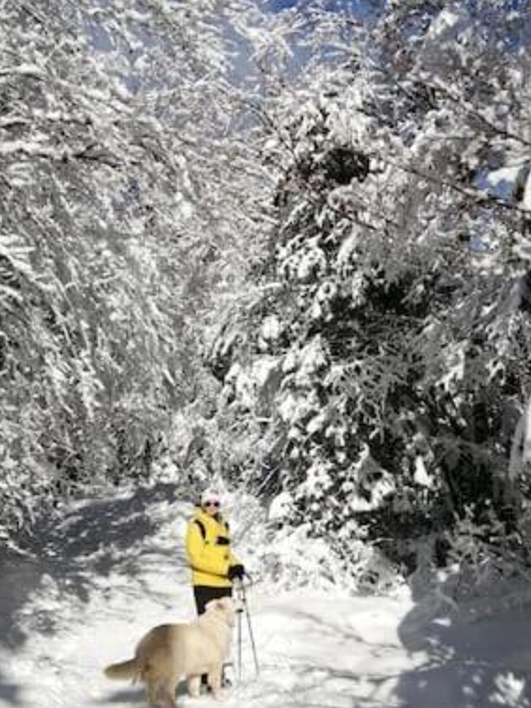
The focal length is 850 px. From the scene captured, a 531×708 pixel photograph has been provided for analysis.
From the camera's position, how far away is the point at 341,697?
7308 mm

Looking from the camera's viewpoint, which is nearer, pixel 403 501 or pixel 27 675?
pixel 27 675

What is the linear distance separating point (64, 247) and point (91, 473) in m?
5.20

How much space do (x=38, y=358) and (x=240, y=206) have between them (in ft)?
17.6

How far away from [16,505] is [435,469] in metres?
5.67

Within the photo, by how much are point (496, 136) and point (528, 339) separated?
3190 mm

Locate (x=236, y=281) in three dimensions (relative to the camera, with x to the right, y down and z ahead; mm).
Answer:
(-505, -1248, 14796)

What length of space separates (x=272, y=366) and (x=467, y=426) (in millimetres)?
3004

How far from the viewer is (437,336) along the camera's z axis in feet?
32.0

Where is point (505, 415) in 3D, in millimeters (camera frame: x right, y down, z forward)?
(3430, 879, 12157)

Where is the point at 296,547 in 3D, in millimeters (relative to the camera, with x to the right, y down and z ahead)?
(436, 2711, 11866)

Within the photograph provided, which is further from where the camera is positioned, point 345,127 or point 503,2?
point 345,127

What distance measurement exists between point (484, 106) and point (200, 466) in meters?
11.8

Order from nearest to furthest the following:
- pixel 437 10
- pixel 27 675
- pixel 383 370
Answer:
1. pixel 27 675
2. pixel 383 370
3. pixel 437 10

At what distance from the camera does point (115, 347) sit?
10672mm

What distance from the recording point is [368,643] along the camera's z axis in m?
9.71

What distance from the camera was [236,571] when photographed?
7.93 m

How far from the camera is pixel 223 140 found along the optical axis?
435 inches

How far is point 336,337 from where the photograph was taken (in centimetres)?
1250

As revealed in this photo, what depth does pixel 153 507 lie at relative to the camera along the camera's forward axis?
61.1ft

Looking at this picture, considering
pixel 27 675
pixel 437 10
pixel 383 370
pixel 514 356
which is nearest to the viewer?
pixel 27 675

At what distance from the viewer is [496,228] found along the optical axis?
7423mm

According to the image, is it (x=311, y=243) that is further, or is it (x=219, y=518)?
(x=311, y=243)
